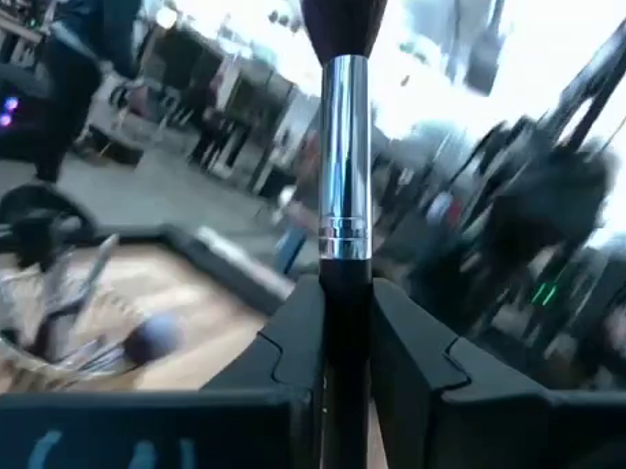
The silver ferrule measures 0.010 m across.
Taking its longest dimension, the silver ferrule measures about 0.043 m.
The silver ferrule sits 0.094 m from the camera.
